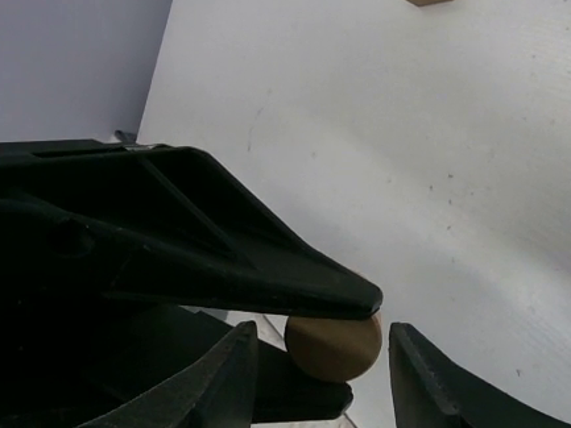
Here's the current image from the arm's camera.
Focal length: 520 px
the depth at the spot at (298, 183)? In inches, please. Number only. 16.7
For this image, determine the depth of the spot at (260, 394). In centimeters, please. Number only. 13.7
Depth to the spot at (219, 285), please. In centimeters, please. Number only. 12.7
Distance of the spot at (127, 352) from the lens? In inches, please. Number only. 5.6
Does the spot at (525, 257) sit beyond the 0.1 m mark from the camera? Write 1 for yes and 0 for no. 1
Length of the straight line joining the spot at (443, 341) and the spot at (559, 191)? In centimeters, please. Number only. 10.8
